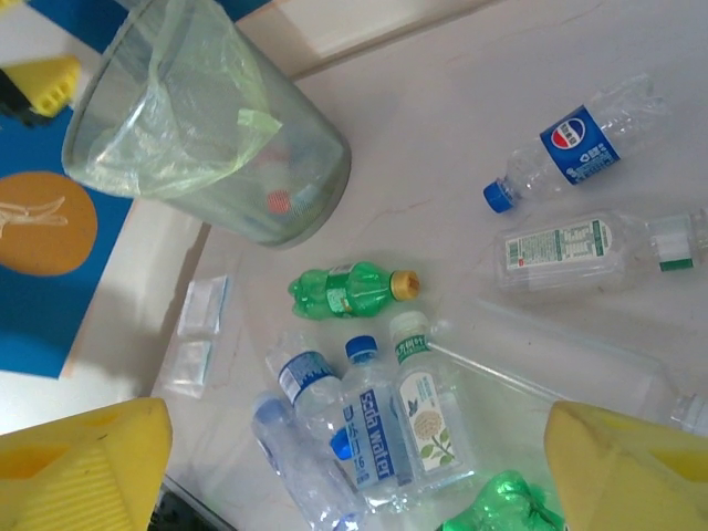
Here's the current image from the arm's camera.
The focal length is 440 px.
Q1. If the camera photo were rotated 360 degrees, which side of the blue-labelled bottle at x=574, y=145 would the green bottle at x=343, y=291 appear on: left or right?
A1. left

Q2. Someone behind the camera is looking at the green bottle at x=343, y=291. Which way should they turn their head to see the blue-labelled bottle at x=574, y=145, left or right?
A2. right

